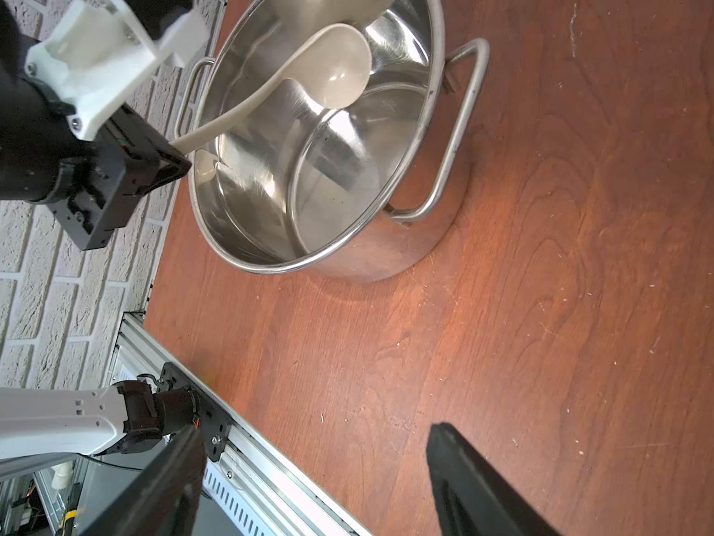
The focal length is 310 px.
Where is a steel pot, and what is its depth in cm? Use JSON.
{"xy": [331, 190], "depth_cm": 41.9}
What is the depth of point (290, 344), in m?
0.43
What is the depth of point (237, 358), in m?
0.48
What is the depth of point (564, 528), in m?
0.25
